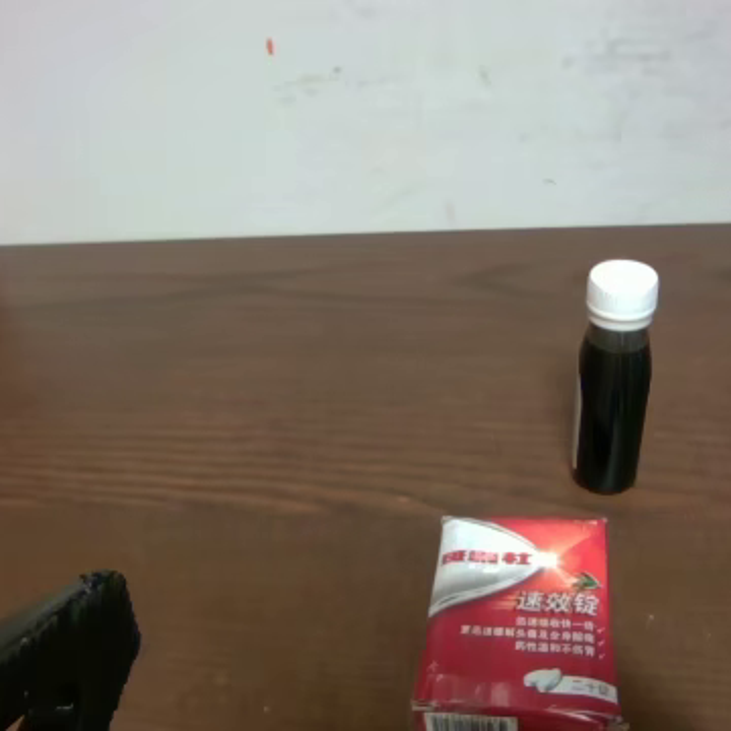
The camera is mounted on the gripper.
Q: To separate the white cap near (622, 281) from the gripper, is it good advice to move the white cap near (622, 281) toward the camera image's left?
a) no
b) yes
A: a
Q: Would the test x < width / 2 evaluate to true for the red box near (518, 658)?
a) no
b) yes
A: a
